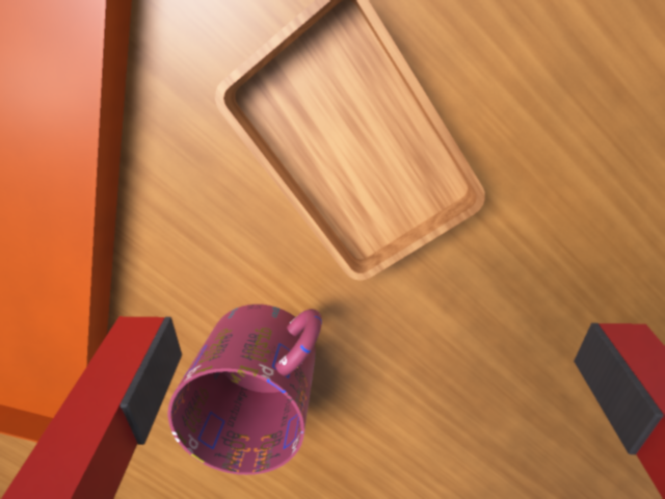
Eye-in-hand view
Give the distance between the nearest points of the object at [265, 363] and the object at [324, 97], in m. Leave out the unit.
0.03
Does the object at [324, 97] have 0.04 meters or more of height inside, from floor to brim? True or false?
false
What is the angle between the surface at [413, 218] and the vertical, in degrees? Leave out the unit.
90
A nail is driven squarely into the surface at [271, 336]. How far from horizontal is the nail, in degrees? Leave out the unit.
1
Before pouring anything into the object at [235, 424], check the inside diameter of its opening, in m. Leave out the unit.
0.08
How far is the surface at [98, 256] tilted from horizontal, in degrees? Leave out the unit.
90
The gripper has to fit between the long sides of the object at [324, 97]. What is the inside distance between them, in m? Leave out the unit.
0.09
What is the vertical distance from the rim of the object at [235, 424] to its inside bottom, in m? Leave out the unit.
0.07
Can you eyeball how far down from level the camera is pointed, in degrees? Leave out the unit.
67
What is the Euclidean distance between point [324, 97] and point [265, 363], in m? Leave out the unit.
0.16
